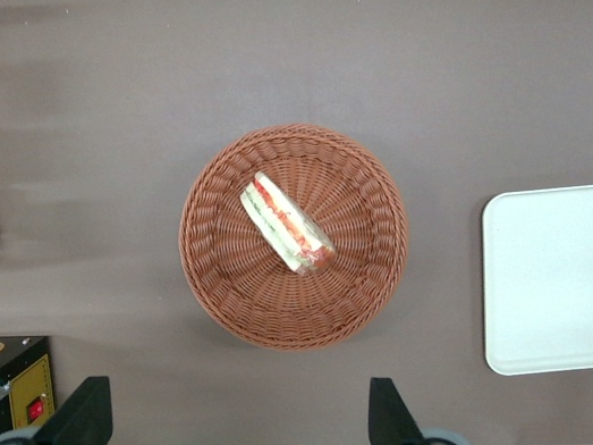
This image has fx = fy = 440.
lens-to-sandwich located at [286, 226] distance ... 518 mm
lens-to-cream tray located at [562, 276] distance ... 634 mm
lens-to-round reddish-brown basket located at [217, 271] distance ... 601 mm
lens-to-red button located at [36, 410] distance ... 577 mm
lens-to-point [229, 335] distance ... 630 mm
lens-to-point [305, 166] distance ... 594 mm
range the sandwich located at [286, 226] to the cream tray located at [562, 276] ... 412 mm
